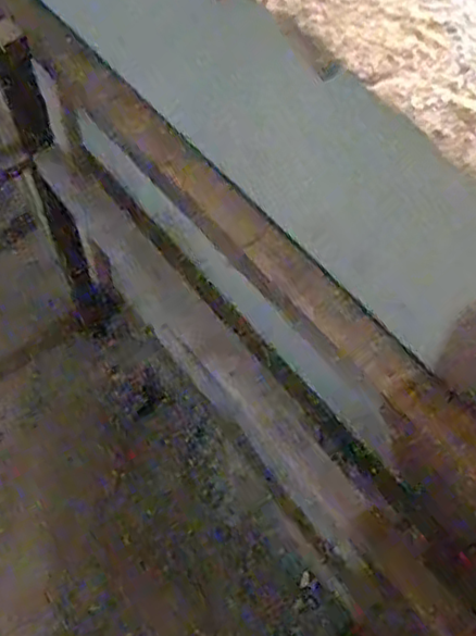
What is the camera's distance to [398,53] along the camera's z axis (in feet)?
1.584

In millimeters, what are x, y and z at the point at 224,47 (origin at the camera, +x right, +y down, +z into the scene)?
(-10, -206, 527)

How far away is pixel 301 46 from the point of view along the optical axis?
19.77 inches

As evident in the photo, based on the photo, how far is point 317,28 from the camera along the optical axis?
0.503 m

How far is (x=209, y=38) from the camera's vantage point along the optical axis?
1.736ft

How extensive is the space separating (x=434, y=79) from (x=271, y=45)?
0.398 feet

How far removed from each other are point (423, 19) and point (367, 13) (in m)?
0.039

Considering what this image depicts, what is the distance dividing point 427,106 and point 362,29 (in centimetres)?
8.3

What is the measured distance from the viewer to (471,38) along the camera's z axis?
49.0cm

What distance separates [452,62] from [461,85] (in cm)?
2.1

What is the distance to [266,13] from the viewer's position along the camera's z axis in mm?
510

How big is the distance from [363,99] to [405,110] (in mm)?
32

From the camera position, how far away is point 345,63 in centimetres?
48.6

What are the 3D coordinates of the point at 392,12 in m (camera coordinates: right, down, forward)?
(0.111, -0.220, 0.504)

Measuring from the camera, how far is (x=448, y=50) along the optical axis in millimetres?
482

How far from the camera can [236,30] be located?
52.4 centimetres

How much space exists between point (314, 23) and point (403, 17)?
0.062m

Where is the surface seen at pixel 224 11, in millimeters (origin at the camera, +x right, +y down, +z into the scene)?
(-10, -234, 527)
